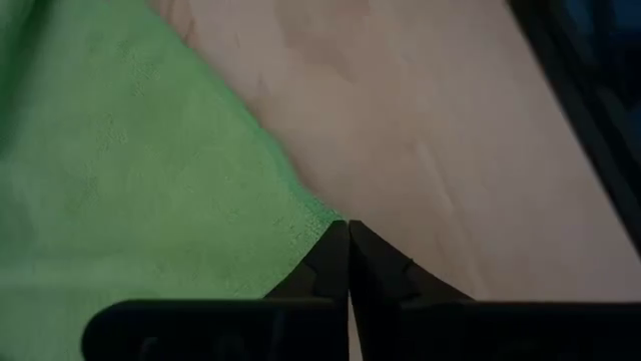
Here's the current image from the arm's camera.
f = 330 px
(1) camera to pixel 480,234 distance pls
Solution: around 14.0 cm
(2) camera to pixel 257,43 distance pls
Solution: around 17.4 cm
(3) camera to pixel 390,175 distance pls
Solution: around 15.1 cm
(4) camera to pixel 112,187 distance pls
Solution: around 17.7 cm
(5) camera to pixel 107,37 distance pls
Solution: around 19.4 cm
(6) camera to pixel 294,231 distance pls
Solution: around 15.3 cm
